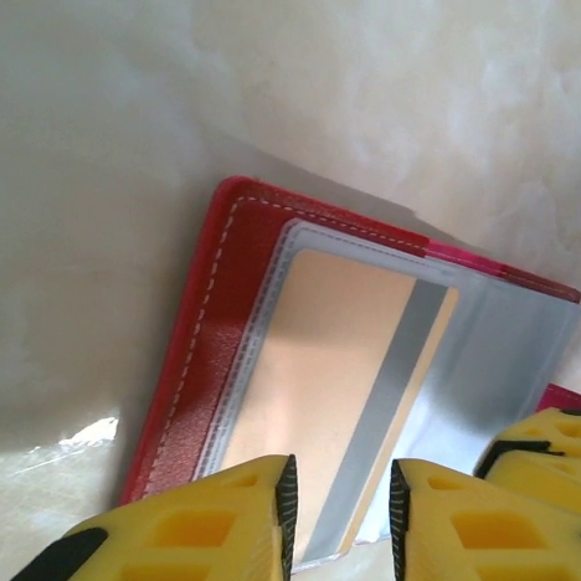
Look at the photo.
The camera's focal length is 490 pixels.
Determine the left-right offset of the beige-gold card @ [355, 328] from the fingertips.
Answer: right 3 millimeters
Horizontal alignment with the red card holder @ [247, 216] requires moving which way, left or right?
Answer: left
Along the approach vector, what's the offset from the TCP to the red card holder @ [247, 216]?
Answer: about 17 millimeters
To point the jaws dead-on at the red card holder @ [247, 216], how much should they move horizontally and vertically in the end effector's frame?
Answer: left 18 millimeters; up 47 millimeters
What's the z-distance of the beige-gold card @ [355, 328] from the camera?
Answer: about 124 millimeters
